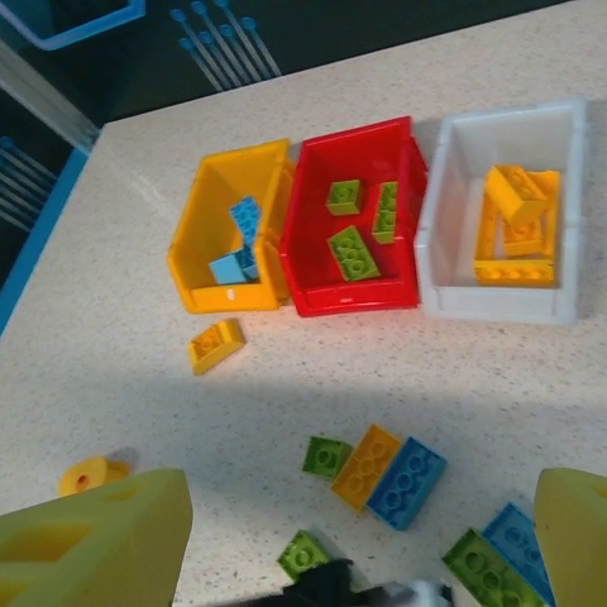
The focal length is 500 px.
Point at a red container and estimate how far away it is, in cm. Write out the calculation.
Location: (378, 152)
Edge pixels: (346, 312), (358, 127)
Size in the image = √((358 − 346)² + (312 − 127)²) = 185 px
Physical size ≈ 18.3 cm
Distance from the camera = focal length × physical size ÷ size in the image = 500 × 18.3 ÷ 185 = 49.5 cm
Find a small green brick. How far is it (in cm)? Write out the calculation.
Location: (347, 245)
Edge pixels: (338, 264), (366, 249)
Size in the image = √((366 − 338)² + (264 − 249)²) = 32 px
Physical size ≈ 3.3 cm
Distance from the camera = focal length × physical size ÷ size in the image = 500 × 3.3 ÷ 32 = 51.6 cm
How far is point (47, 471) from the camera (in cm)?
56.0
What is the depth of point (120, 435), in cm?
53.9
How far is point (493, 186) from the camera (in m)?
0.424
